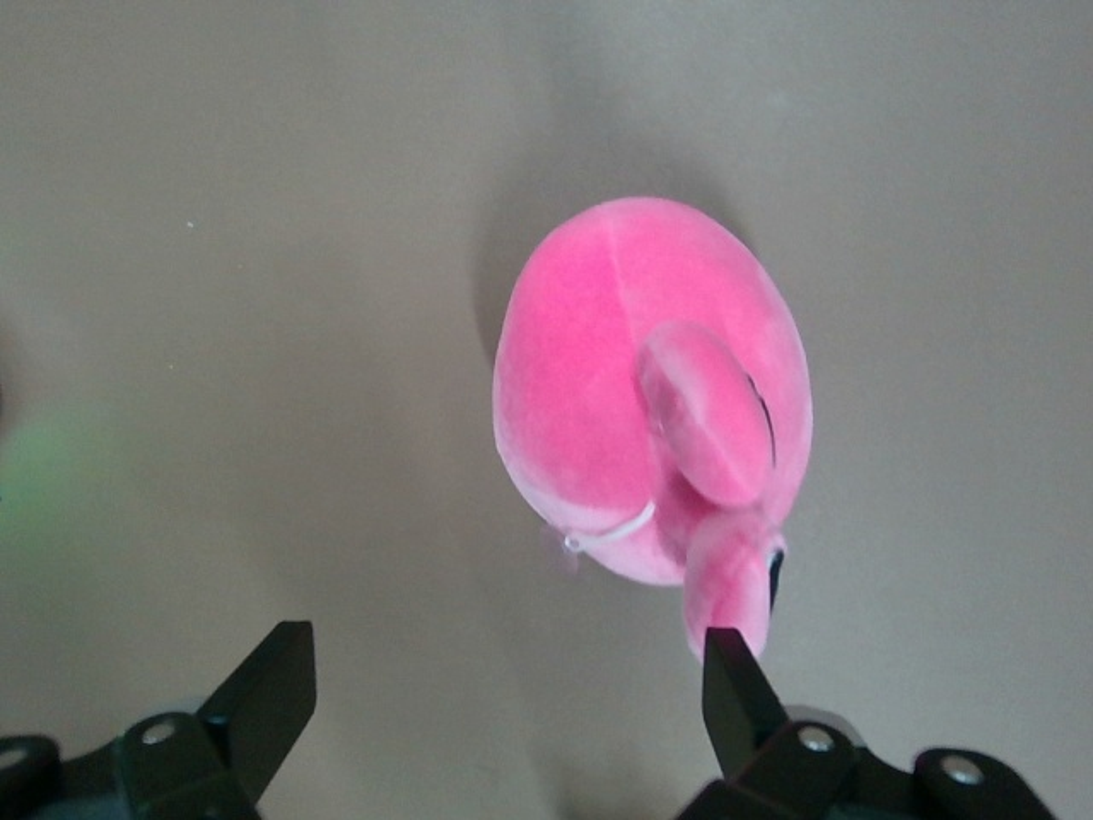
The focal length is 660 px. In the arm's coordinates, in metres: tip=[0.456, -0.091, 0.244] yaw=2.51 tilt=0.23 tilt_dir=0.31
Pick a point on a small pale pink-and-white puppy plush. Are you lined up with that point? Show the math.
Small pale pink-and-white puppy plush: pixel (654, 400)
Spot straight below the gripper: (562, 497)
Error right in the image ≈ 0.035 m
Error up in the image ≈ 0.048 m
Image right, in the arm's axes = (cos(yaw), sin(yaw)) = (cos(2.51), sin(2.51)) = (-0.807, 0.590)
Image up, in the arm's axes = (-sin(yaw), cos(yaw)) = (-0.590, -0.807)
Move = error right * image right + error up * image up = 0.035 * (-0.807, 0.590) + 0.048 * (-0.590, -0.807) = (-0.057, -0.018) m
New position = tip + move = (0.456, -0.091) + (-0.057, -0.018) = (0.399, -0.109) m
Distance to move = sqrt((-0.057)^2 + (-0.018)^2) = 0.060 m
Lined up (within 0.02 m)? 0.060 >= 0.02, so no
